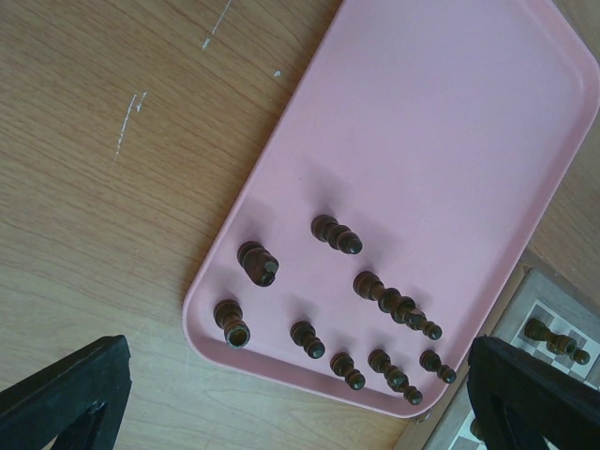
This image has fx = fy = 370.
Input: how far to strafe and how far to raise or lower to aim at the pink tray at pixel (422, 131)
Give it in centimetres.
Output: Just 8.2 cm right and 2.7 cm up.
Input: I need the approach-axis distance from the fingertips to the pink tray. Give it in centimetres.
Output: 17.5 cm along the approach axis.
